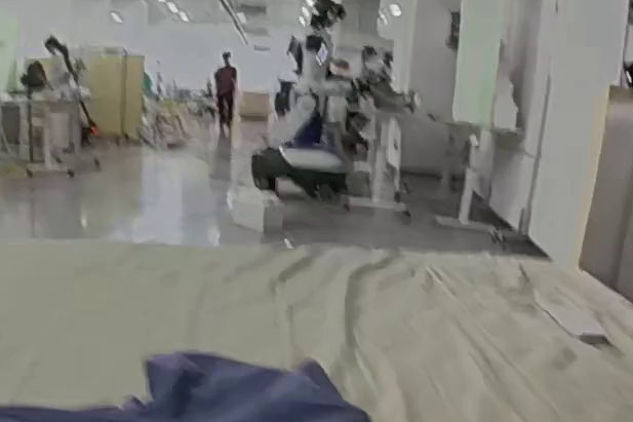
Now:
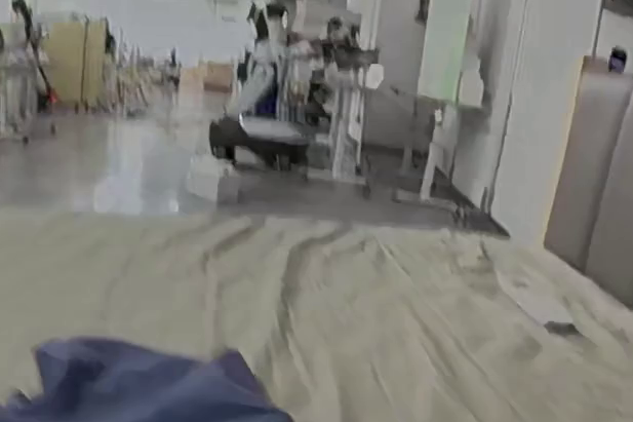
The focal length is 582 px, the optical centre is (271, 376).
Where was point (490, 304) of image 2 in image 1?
[530, 320]
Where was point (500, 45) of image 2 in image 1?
[531, 68]
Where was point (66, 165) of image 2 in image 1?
[109, 197]
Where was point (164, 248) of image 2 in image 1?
[235, 276]
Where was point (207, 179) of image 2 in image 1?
[252, 209]
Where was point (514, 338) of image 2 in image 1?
[552, 349]
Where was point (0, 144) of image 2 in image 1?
[46, 177]
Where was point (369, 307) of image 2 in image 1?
[423, 325]
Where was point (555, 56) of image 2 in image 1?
[584, 79]
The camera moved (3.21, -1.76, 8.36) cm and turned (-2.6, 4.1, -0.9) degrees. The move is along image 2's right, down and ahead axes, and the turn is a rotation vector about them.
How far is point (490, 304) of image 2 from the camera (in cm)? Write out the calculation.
In image 1: (530, 320)
Lens distortion: too large to triangulate
Depth ≈ 69.7 cm
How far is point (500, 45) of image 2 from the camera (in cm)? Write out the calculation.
In image 1: (531, 68)
Lens distortion: too large to triangulate
Depth ≈ 308.0 cm
